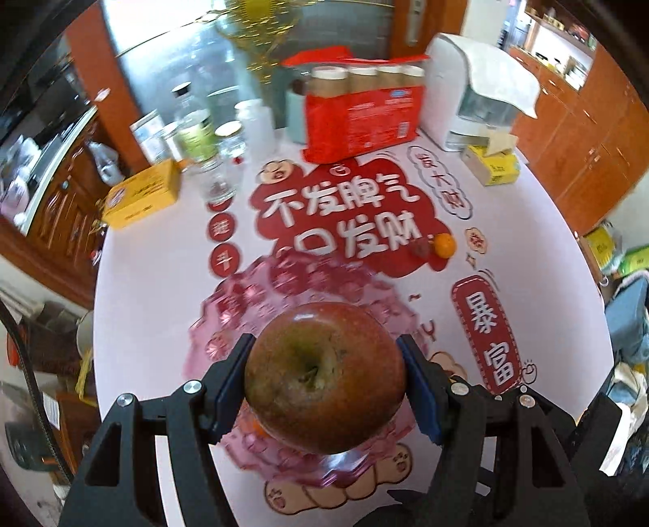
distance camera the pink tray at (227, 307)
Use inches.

11.5in

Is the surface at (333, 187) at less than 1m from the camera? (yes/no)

yes

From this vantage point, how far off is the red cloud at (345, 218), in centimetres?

41.2cm

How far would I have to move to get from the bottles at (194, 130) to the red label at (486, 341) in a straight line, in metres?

0.636m

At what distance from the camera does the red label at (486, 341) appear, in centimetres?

32.5cm

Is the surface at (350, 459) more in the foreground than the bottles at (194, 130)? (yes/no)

yes

